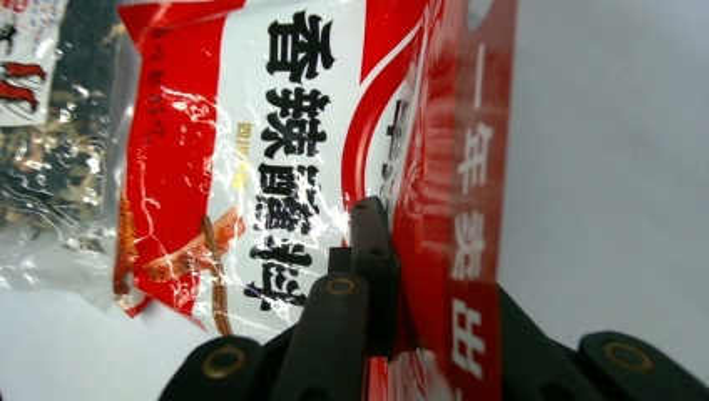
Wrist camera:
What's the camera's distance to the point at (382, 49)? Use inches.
4.6 inches
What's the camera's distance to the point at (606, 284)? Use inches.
4.2 inches
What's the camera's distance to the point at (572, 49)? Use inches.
4.6 inches
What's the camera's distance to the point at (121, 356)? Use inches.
6.7 inches
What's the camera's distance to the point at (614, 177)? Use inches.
4.3 inches
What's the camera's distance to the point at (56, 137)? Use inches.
6.9 inches
